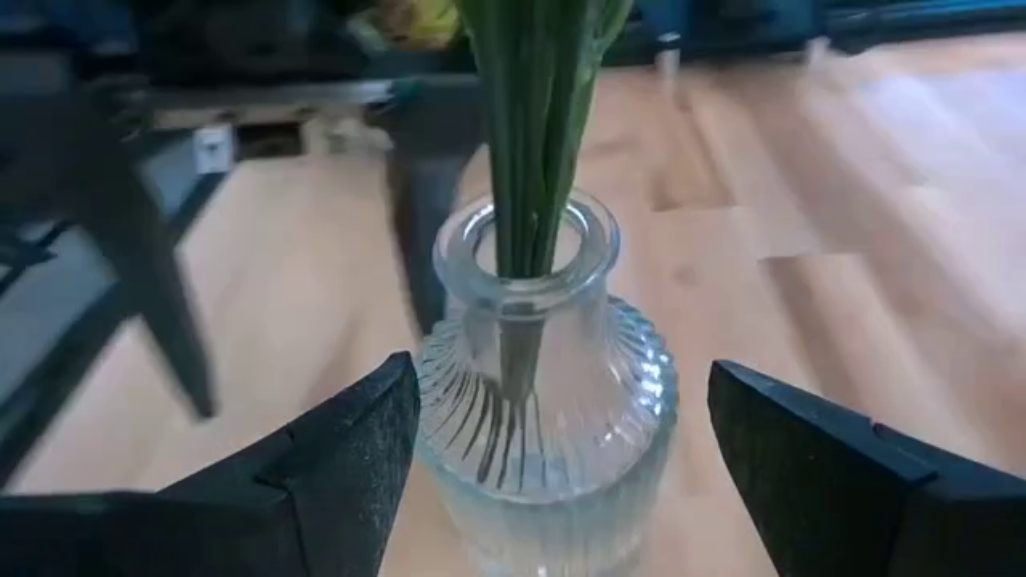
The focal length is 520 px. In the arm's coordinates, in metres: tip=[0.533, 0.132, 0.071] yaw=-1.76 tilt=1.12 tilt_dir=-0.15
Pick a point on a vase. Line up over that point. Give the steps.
Vase: pixel (545, 433)
Going straight down, the gripper lands at: (571, 377)
Offset right in the picture ~ -0.005 m
Offset up in the picture ~ -0.009 m
Picture right, in the arm's axes = (cos(yaw), sin(yaw)) = (cos(-1.76), sin(-1.76)) = (-0.188, -0.982)
Picture up, in the arm's axes = (-sin(yaw), cos(yaw)) = (0.982, -0.188)
Move = offset right * picture right + offset up * picture up = -0.005 * (-0.188, -0.982) + (-0.009) * (0.982, -0.188) = (-0.008, 0.007) m
New position = tip + move = (0.533, 0.132) + (-0.008, 0.007) = (0.525, 0.139) m
Distance to move = sqrt((-0.008)**2 + 0.007**2) = 0.011 m
Lined up before moving (within 0.02 m)? 0.011 < 0.02, so yes
